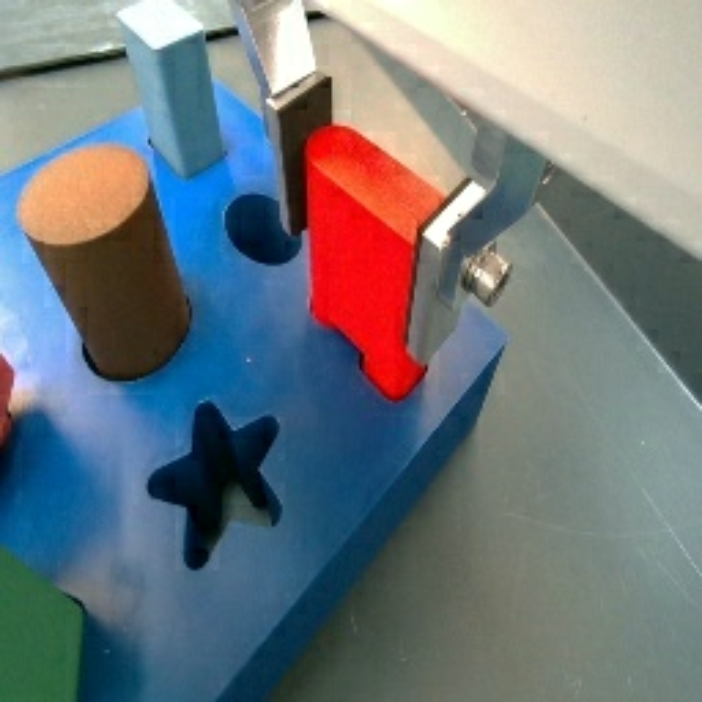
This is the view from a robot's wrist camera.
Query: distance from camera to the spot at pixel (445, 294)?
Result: approx. 11 cm
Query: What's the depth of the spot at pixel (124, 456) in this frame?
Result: approx. 14 cm
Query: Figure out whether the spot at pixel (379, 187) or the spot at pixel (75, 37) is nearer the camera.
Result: the spot at pixel (379, 187)
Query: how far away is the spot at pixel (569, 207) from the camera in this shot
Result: approx. 27 cm
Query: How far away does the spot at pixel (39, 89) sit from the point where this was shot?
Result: approx. 36 cm
